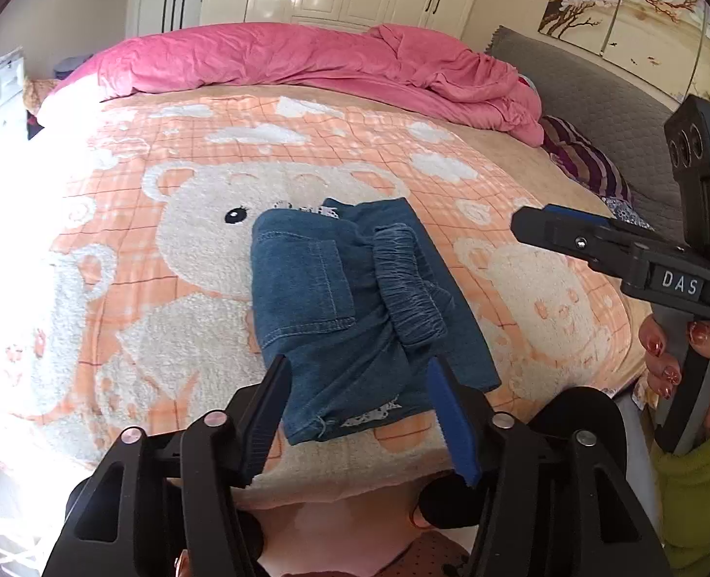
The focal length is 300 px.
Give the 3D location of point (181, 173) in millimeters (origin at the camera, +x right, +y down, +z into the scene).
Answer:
(-238, -157, 341)

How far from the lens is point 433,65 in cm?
73.7

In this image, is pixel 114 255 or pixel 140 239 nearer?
pixel 114 255

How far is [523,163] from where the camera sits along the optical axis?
0.722m

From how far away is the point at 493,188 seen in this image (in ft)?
1.623

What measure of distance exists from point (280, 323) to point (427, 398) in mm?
127

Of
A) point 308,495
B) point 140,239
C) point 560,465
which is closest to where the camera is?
point 560,465

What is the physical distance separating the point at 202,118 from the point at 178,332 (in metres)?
0.471

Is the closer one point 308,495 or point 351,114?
point 308,495

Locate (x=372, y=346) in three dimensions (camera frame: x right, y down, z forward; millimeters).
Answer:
(11, 38, 194)

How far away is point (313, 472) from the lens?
19.5cm

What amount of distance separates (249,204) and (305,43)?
2.330 ft

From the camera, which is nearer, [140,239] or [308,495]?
[308,495]

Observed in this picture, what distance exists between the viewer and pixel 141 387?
0.583 ft

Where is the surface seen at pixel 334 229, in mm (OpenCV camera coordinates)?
(-18, -51, 259)

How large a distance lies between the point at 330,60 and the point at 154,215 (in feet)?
2.390

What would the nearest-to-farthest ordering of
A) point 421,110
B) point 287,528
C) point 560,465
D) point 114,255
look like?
point 560,465 < point 114,255 < point 287,528 < point 421,110

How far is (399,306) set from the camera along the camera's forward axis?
20.7 centimetres

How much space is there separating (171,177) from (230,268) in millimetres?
202

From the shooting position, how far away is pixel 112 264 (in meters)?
0.227

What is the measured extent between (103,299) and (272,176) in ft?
0.867

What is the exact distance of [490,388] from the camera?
0.767 ft

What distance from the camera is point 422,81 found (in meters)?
0.742
